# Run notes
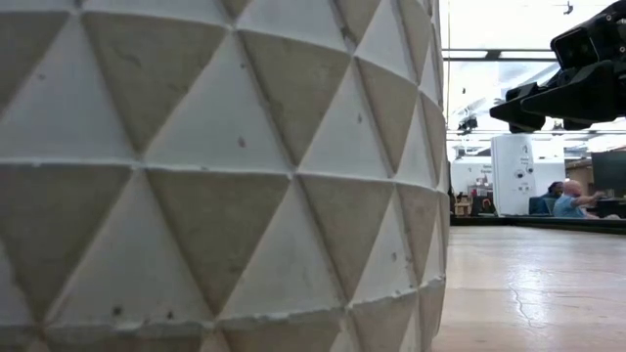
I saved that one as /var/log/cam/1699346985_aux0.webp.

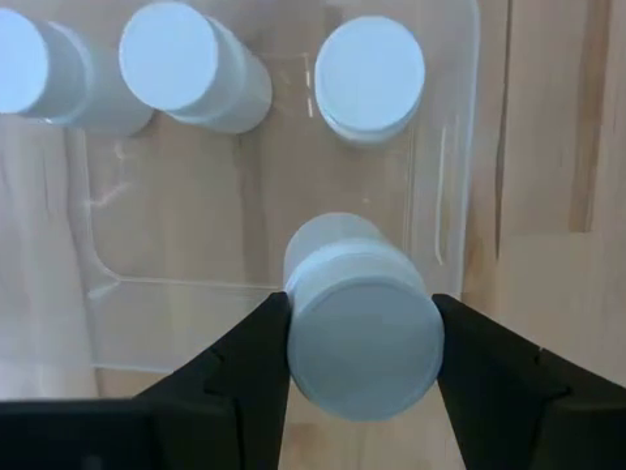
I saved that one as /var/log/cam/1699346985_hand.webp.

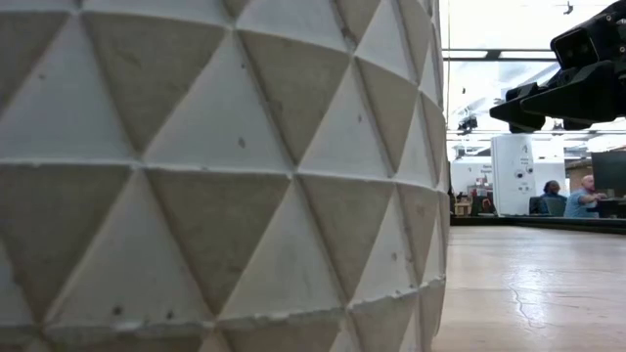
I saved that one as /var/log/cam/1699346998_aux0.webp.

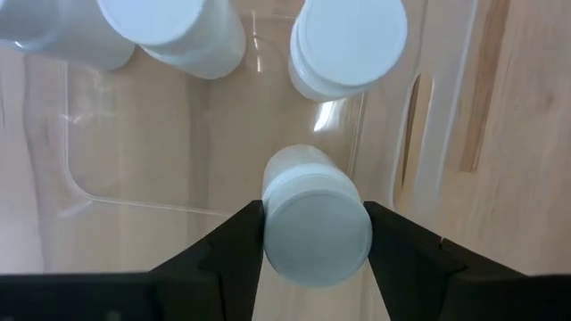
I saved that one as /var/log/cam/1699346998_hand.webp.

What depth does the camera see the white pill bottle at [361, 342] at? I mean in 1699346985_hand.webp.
About 88 millimeters.

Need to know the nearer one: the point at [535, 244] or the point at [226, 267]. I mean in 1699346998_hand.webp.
The point at [226, 267].

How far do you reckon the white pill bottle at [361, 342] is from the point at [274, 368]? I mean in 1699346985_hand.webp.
About 19 millimeters.

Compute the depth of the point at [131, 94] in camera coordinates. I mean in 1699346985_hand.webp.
About 196 millimeters.

